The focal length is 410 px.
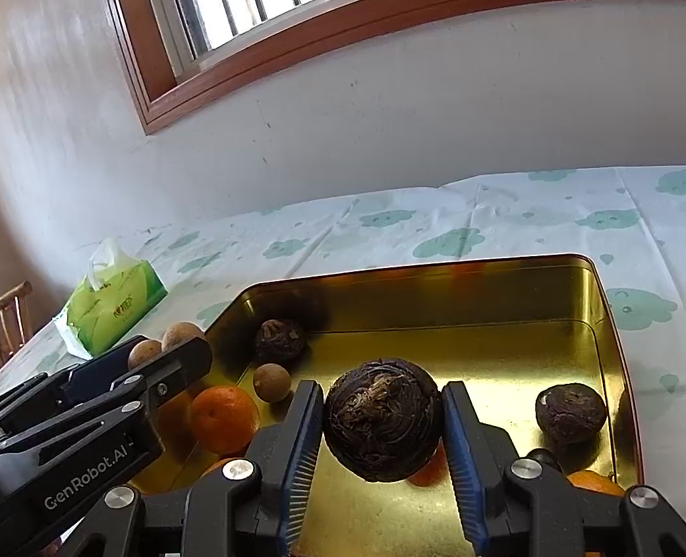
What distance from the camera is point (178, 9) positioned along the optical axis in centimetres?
79.8

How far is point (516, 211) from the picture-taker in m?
0.375

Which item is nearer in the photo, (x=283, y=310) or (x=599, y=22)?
(x=283, y=310)

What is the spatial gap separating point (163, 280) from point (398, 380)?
507mm

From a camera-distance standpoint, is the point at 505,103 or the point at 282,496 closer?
the point at 282,496

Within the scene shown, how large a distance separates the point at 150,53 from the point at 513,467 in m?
1.048

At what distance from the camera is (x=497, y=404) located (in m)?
0.191

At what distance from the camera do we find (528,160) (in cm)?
54.0

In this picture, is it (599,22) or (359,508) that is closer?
(359,508)

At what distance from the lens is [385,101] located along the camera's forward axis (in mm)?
595

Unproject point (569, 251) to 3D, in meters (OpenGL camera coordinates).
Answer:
(0.179, 0.023, -0.287)

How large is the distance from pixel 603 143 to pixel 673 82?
0.491 ft

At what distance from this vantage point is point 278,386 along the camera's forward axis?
0.240m

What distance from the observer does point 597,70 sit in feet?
1.377

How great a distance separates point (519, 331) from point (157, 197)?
3.248ft

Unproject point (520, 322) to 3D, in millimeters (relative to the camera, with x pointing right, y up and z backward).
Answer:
(109, -27, -233)

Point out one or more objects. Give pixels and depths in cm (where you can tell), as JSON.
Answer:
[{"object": "dark brown water chestnut", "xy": [383, 418]}, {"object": "loose longan", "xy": [273, 383], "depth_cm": 24.0}]

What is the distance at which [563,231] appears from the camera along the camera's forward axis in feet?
1.032
